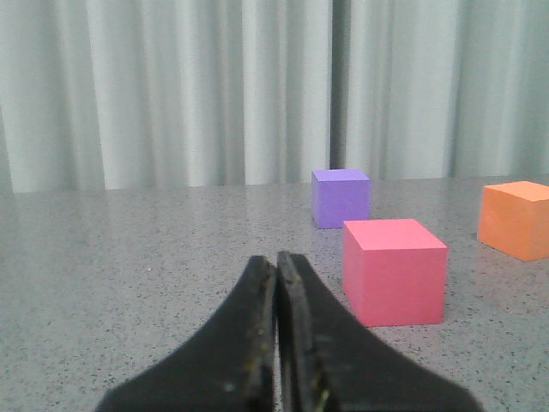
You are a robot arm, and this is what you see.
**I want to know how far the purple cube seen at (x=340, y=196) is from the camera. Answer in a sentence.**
The camera sees the purple cube seen at (x=340, y=196) at a depth of 19.7 inches.

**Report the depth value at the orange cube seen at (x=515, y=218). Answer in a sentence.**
Along the camera's viewing axis, the orange cube seen at (x=515, y=218) is 16.5 inches out.

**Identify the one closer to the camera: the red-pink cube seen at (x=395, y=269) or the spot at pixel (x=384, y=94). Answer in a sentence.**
Of the red-pink cube seen at (x=395, y=269) and the spot at pixel (x=384, y=94), the camera is closer to the red-pink cube seen at (x=395, y=269).

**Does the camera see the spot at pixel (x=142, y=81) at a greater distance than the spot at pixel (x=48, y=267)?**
yes

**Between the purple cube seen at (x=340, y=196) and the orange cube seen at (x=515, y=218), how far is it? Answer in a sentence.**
The vector from the orange cube seen at (x=515, y=218) to the purple cube seen at (x=340, y=196) has a length of 7.1 inches.

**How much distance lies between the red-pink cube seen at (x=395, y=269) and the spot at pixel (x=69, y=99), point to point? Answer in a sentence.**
A string stretched from the red-pink cube seen at (x=395, y=269) to the spot at pixel (x=69, y=99) would measure 24.4 inches.

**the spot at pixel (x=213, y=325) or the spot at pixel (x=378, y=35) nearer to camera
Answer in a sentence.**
Out of the spot at pixel (x=213, y=325) and the spot at pixel (x=378, y=35), closest to the camera is the spot at pixel (x=213, y=325).

